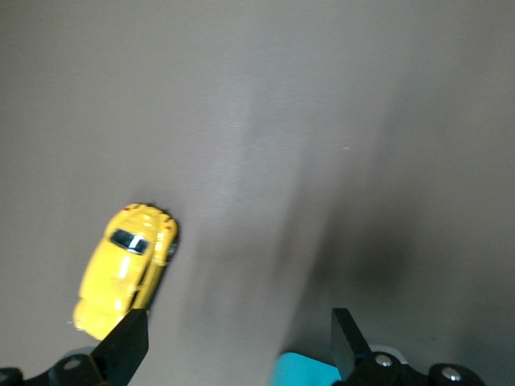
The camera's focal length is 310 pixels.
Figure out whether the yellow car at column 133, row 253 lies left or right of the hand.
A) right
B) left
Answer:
B)
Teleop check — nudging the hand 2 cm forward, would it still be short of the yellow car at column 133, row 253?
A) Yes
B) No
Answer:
A)
